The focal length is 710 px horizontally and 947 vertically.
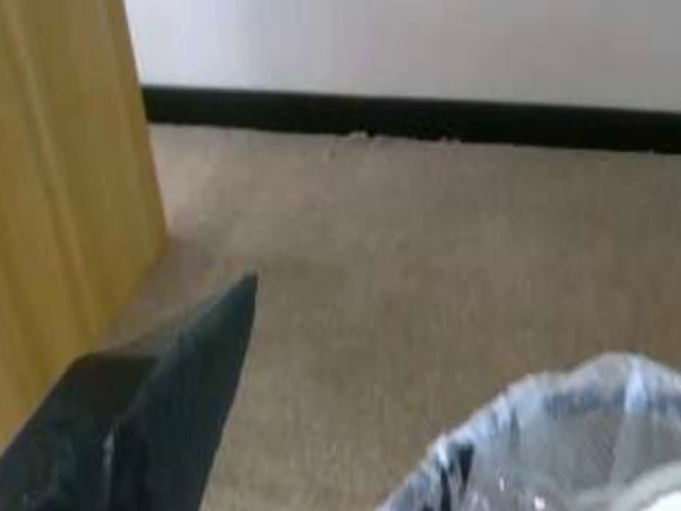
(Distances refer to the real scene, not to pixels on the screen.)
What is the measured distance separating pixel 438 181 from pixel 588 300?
0.315 meters

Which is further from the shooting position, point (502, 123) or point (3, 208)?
point (502, 123)

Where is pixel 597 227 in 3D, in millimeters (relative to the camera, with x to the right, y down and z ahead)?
(357, -31, 951)

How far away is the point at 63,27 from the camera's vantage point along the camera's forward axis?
84.8 centimetres

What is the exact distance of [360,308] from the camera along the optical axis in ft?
2.902

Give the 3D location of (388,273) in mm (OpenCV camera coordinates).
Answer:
(65, 18, 929)

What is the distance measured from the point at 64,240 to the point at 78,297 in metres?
0.053

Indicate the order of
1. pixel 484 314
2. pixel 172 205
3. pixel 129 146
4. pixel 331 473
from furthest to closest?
pixel 172 205 → pixel 129 146 → pixel 484 314 → pixel 331 473

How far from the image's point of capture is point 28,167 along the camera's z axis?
2.617ft

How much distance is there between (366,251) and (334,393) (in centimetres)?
23.2

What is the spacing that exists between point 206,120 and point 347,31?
28.1cm

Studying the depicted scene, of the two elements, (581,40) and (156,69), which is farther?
(156,69)

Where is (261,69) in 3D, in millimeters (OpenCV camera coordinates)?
(-116, -219, 1187)

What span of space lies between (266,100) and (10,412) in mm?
568

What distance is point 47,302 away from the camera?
0.830 metres

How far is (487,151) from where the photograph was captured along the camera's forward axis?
3.716 feet

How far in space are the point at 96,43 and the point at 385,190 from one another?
15.88 inches

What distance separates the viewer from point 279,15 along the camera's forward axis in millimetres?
1144

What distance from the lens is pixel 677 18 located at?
3.210 feet

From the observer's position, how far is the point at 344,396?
0.763 meters

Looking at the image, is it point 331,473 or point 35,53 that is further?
point 35,53

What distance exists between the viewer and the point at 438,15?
3.532 ft

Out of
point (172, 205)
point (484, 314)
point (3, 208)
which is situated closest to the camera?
point (3, 208)
